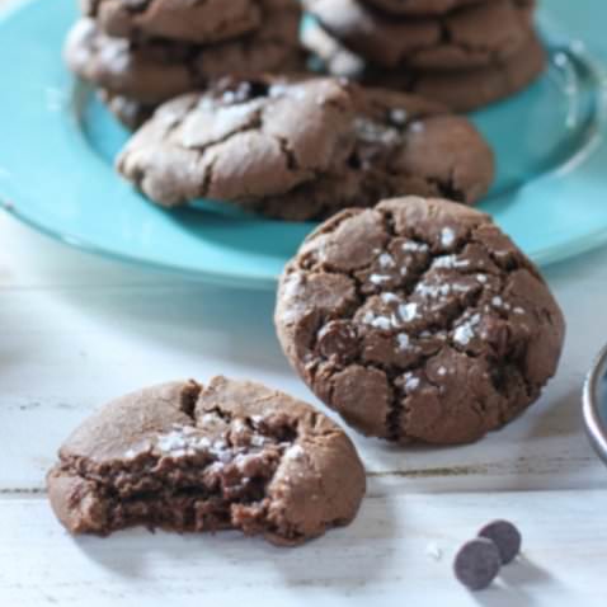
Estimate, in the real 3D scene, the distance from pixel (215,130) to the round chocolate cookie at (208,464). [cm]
12.5
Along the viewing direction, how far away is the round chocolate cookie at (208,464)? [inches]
17.4
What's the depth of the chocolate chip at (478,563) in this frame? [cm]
42.6
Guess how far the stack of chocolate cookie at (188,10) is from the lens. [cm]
56.0
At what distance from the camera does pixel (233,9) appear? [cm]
56.5
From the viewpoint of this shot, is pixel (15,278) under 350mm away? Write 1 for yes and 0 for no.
0
